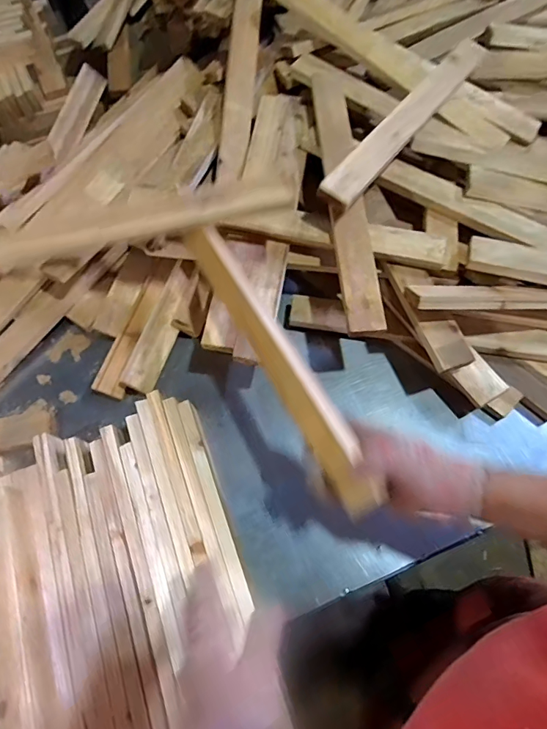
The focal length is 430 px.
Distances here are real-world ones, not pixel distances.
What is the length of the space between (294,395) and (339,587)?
0.909 ft

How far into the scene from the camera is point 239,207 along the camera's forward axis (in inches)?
22.41

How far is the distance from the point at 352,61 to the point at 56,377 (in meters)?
0.807

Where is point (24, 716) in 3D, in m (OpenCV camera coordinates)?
(-0.256, 0.363, 0.438)

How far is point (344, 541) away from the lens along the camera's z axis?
58.2 cm

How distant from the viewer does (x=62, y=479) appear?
0.589 metres

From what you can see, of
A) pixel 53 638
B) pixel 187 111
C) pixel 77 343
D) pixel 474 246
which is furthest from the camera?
pixel 187 111

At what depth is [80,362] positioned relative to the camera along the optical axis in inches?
28.34

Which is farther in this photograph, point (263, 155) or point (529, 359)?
point (263, 155)

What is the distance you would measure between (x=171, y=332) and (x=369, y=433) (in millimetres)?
391

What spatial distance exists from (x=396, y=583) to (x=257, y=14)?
4.592 ft

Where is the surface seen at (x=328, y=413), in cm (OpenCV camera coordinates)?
(5.9, 5.2, 45.0)

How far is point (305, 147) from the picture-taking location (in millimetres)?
738

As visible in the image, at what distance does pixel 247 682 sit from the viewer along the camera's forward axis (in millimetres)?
344

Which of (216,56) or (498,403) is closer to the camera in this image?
(498,403)

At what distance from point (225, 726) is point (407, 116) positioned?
81.0 centimetres

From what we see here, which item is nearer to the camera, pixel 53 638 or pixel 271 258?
pixel 53 638

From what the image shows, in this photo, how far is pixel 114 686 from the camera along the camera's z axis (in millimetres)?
488

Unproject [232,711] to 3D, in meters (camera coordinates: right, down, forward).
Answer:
(-0.032, 0.271, 0.332)

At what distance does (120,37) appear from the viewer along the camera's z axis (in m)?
1.104

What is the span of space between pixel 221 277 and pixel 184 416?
0.674 ft

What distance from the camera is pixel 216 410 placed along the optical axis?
66.8 centimetres

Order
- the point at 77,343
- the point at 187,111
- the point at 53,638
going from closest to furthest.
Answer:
the point at 53,638 < the point at 77,343 < the point at 187,111
